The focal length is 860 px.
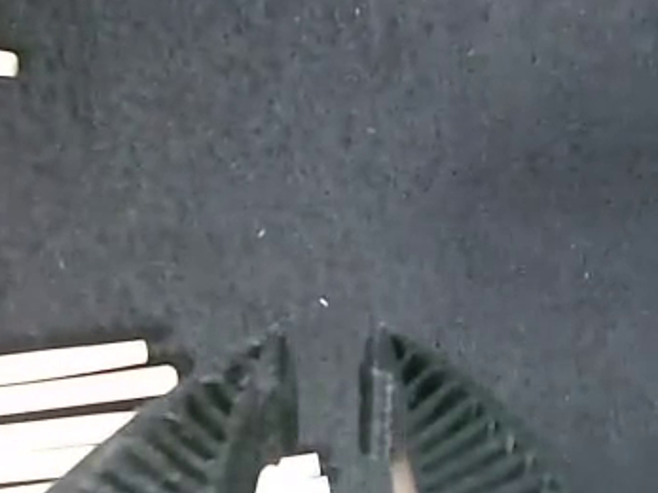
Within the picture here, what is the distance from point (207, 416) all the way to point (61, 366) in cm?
8.2

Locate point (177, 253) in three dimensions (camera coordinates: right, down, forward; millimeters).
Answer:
(-31, 1, 179)

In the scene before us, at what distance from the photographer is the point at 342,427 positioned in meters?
0.18

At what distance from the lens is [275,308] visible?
180 mm

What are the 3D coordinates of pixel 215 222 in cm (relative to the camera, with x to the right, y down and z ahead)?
(-2.3, -0.5, 17.8)

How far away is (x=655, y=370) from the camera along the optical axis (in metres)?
0.18

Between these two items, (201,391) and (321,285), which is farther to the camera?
(321,285)

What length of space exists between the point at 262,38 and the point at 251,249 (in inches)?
1.68

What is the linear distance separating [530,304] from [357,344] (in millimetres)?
37

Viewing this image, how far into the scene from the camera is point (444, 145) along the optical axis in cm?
17.4

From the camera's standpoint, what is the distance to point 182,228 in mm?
178

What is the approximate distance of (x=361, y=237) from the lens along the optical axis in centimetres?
17.8

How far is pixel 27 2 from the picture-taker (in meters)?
0.17

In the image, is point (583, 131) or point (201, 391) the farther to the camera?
point (583, 131)

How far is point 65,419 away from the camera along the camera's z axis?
0.18m

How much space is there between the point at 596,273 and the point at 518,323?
19 millimetres

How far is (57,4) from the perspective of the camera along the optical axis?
0.564 ft

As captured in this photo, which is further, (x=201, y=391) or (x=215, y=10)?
(x=215, y=10)

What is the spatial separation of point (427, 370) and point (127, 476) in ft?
0.14

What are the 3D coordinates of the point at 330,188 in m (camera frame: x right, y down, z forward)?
(0.000, -0.012, 0.176)
